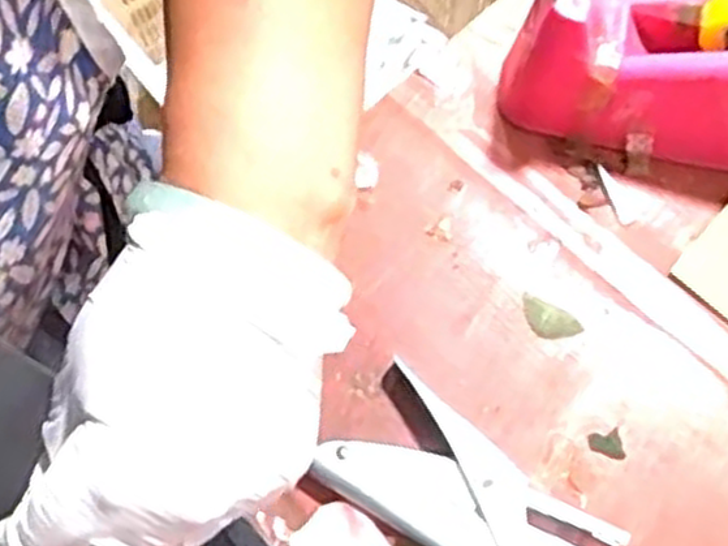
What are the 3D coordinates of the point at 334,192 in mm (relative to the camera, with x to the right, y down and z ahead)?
(-9, -25, 287)

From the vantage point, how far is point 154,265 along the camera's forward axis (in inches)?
10.76

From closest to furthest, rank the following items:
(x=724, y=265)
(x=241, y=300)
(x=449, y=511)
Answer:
1. (x=241, y=300)
2. (x=449, y=511)
3. (x=724, y=265)

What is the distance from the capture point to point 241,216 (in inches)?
10.55

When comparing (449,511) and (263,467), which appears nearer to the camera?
(263,467)

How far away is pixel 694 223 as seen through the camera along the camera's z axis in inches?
20.31

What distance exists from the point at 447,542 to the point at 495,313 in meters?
0.123

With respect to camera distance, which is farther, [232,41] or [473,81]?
[473,81]

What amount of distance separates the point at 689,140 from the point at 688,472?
0.176 meters

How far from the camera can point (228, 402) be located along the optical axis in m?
0.274

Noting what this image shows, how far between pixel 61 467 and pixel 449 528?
0.231 m

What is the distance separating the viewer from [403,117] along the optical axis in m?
0.545

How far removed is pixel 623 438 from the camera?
0.481m

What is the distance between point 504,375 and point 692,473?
0.338 feet

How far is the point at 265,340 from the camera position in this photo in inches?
10.91

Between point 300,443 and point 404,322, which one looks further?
point 404,322

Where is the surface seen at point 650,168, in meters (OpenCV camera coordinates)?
(0.162, -0.059, 0.527)

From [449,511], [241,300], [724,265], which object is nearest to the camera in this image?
[241,300]

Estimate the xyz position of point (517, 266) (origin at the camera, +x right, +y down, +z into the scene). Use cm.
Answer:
(8.4, -0.4, 51.3)

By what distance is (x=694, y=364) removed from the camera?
1.620ft

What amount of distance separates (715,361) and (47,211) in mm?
351

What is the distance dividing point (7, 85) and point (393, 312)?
0.960 feet

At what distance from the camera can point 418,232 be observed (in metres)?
0.524
